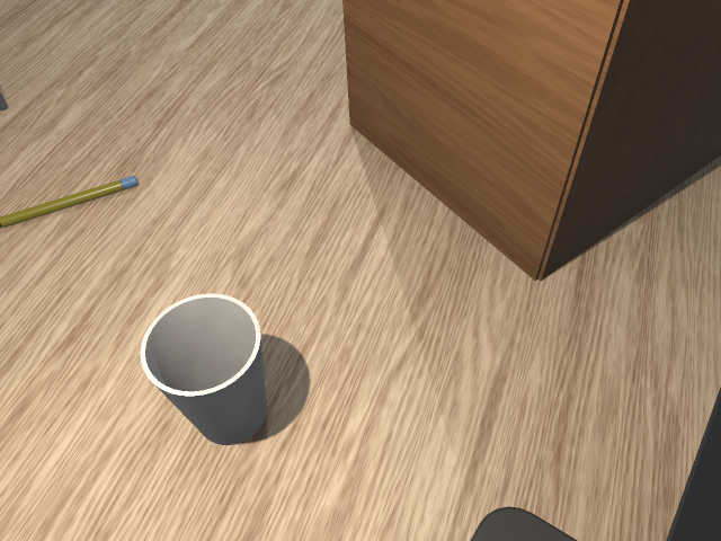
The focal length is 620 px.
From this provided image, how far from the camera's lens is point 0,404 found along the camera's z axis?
1.558 feet

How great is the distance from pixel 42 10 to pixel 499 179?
0.703 metres

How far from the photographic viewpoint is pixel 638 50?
376 mm

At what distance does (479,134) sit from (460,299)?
135mm

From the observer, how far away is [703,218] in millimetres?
568

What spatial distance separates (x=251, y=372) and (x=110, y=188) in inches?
12.60

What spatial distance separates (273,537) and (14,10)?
31.66 inches

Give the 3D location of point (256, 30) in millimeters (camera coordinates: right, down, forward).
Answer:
(-133, -306, 793)

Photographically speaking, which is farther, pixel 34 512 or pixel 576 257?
pixel 576 257

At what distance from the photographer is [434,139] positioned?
549 mm

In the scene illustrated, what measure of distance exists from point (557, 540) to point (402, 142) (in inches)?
14.48

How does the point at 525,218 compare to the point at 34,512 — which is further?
the point at 525,218

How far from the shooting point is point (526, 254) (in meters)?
0.521

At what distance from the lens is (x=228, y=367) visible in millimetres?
463

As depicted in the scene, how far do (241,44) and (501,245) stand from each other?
44.2 centimetres

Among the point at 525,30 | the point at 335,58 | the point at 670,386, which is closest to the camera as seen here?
the point at 525,30

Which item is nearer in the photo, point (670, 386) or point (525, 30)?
point (525, 30)

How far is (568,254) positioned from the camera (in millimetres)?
529

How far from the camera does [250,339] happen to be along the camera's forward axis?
0.421 meters

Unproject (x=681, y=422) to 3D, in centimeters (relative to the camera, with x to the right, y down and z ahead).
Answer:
(23.1, 10.9, 44.7)

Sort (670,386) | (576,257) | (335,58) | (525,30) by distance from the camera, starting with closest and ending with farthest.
1. (525,30)
2. (670,386)
3. (576,257)
4. (335,58)

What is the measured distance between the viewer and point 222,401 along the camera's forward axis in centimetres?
38.1

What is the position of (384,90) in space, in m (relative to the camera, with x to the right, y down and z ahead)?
(0.023, -0.167, 0.577)
